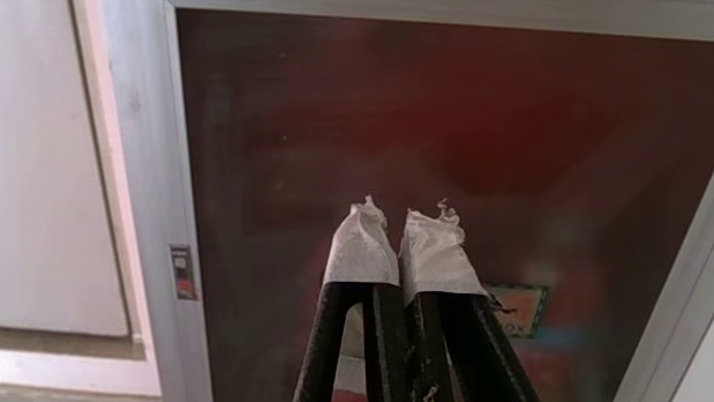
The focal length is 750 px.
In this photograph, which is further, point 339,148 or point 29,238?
point 29,238

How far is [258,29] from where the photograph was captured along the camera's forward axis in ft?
2.34

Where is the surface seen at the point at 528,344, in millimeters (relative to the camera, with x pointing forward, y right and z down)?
(946, 219, 185)

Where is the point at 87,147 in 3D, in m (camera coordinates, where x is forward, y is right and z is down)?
(1.055, -0.388, -0.076)

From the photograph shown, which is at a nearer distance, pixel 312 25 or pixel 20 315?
pixel 312 25

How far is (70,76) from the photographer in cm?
99.2

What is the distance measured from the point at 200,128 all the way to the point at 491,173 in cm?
31.1

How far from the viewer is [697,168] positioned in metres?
0.78

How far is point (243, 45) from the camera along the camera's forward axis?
0.72 m

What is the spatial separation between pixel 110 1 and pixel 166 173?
19.1 cm

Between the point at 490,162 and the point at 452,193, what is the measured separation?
0.180 feet

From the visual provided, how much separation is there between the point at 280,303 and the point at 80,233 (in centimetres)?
41.5

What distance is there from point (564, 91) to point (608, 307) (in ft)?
1.00

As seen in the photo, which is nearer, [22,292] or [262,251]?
[262,251]

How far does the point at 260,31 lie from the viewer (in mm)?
714

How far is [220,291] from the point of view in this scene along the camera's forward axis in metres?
0.91

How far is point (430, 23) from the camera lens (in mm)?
701

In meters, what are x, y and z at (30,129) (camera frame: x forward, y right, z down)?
(1.041, -0.463, -0.100)

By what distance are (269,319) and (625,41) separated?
1.713ft

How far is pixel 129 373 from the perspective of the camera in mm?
1289

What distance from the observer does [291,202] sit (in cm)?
83.1
